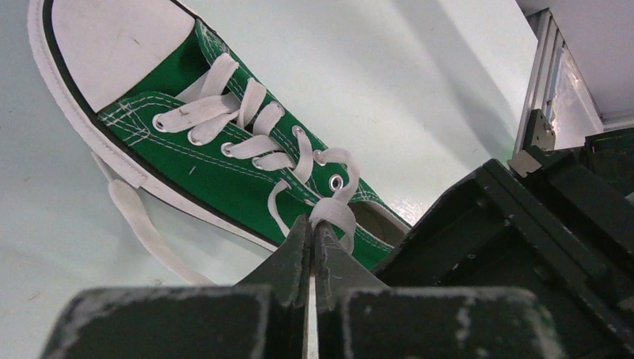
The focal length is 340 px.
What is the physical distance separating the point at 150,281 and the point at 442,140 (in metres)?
0.306

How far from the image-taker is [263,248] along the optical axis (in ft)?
0.758

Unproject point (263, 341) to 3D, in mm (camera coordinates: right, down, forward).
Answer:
(-5, 16, 33)

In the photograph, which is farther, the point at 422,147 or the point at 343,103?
the point at 422,147

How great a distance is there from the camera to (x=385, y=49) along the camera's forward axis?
327mm

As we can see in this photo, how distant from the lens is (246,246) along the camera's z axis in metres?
0.225

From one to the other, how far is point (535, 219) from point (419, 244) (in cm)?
4.6

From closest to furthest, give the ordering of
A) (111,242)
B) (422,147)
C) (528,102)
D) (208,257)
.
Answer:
(111,242) < (208,257) < (422,147) < (528,102)

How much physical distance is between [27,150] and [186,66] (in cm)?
8.6

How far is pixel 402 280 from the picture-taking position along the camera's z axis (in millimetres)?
137

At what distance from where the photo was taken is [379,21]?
32.5 cm

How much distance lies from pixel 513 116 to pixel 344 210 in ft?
1.441

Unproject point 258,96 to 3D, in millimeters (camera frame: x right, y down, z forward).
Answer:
(-30, -42, 173)

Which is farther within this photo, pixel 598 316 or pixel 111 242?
pixel 111 242

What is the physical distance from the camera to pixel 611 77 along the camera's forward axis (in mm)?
636

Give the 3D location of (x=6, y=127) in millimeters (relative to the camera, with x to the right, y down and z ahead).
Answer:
(-147, -25, 161)

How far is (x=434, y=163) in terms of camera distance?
13.94 inches

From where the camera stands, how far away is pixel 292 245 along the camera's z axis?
0.107m

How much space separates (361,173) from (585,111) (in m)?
0.608

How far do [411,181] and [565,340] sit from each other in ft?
0.793

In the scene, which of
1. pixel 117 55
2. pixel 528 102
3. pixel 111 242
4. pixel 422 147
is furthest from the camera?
pixel 528 102

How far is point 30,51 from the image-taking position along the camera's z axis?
16.9 cm

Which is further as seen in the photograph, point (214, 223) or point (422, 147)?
point (422, 147)
